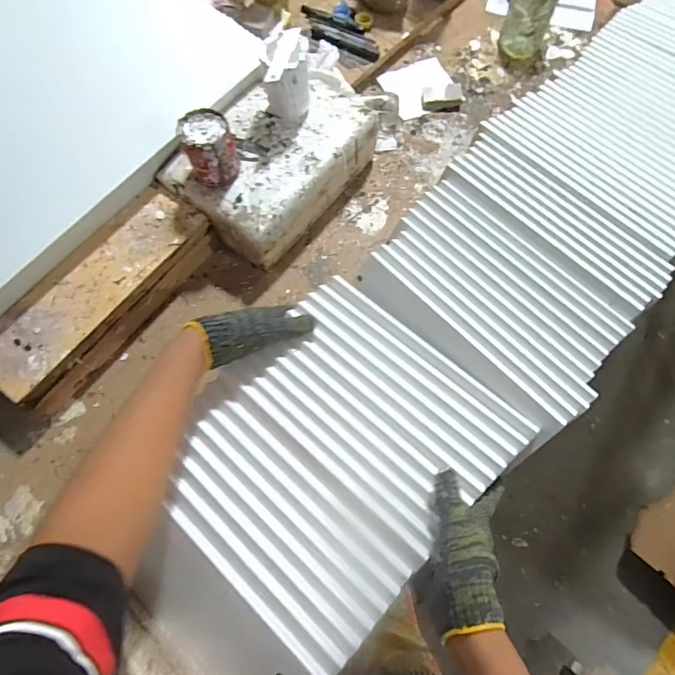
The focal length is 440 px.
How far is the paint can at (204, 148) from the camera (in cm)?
59.3
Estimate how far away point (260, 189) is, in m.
0.64
